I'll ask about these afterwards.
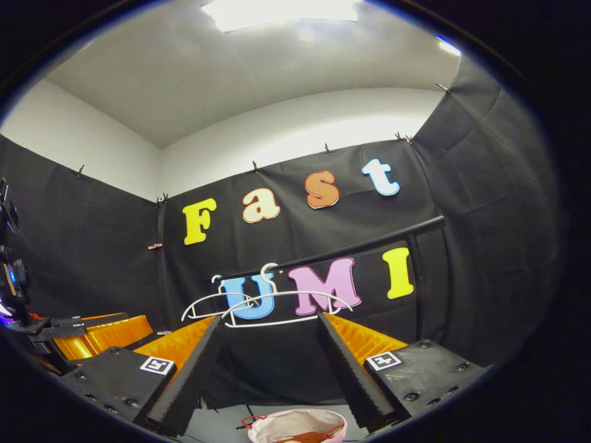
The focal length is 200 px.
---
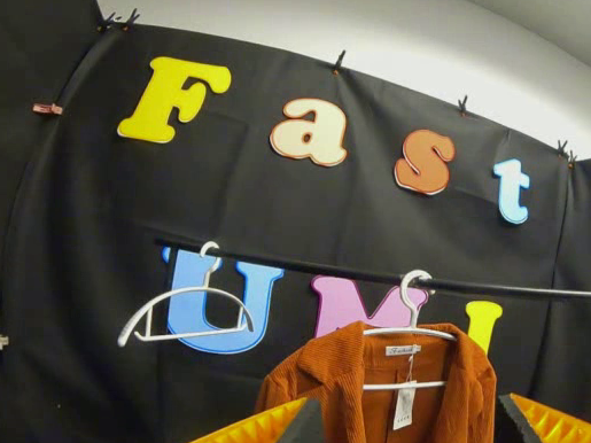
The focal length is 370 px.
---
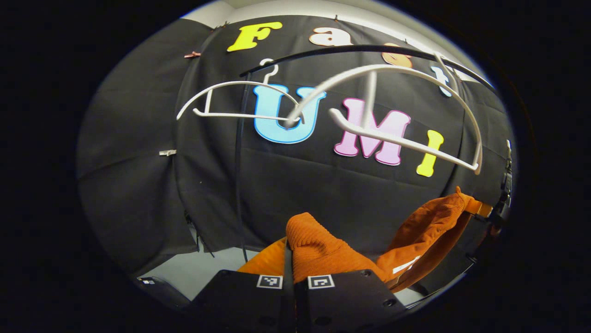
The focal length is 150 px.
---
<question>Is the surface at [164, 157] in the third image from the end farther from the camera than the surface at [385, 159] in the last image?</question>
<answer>Yes.</answer>
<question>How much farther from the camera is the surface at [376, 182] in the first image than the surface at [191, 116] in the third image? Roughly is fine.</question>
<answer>0.50 meters.</answer>
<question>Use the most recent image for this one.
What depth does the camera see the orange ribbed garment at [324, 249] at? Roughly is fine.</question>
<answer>0.10 meters.</answer>
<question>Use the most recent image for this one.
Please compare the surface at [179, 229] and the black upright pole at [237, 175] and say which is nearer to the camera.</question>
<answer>The black upright pole at [237, 175].</answer>
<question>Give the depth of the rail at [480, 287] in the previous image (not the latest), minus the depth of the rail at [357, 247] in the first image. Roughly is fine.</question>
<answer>0.10 meters.</answer>
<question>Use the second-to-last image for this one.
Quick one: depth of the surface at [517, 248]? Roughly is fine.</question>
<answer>1.08 meters.</answer>
